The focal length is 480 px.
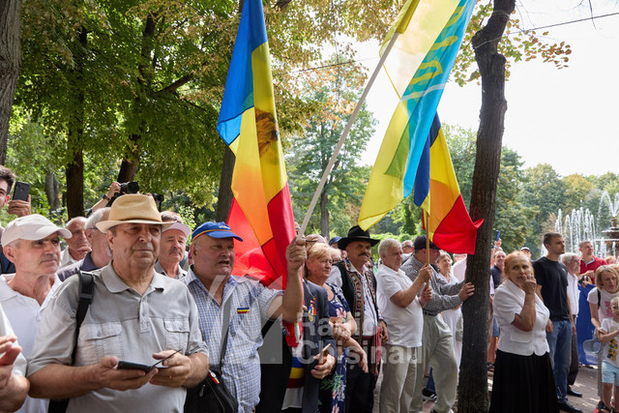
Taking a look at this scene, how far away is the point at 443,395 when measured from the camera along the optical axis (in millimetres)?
6141

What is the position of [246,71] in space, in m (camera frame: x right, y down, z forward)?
(-0.52, -1.11, 3.96)

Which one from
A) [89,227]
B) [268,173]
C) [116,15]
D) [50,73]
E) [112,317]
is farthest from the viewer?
[116,15]

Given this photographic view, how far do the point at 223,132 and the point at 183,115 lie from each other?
833 centimetres

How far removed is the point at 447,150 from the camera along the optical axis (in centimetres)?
506

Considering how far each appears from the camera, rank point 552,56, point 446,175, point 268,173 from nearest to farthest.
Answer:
point 268,173 → point 446,175 → point 552,56

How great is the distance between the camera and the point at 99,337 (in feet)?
7.52

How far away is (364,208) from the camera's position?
3.71 meters

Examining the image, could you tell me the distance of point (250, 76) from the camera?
393cm

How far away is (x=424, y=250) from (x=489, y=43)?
8.75ft

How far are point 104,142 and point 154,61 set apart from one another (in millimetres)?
2555

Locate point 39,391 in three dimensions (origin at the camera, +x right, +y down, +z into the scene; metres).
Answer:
(-1.20, 0.82, 2.14)

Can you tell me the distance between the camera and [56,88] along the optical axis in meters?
9.40

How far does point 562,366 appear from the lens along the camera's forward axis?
6867 millimetres

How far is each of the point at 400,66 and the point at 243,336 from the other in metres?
2.44

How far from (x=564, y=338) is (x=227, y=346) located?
5.80m

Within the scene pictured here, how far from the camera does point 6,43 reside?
193 inches

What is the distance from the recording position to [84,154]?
45.3 ft

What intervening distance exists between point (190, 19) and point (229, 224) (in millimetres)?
7626

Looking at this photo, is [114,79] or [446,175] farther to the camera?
[114,79]

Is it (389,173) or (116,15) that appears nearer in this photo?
(389,173)

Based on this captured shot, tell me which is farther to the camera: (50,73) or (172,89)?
(172,89)

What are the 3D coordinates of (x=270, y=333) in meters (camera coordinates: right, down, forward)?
(-0.30, 0.98, 3.72)
